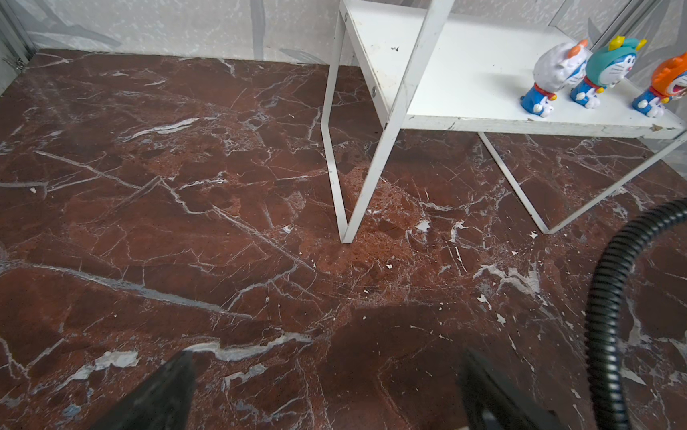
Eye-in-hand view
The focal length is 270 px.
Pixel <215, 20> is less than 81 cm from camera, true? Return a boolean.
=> True
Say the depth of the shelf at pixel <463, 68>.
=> Its depth is about 24.9 cm.
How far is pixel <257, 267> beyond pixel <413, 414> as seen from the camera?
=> Around 4.3 cm, I think.
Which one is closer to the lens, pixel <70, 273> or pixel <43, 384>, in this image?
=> Pixel <43, 384> is closer.
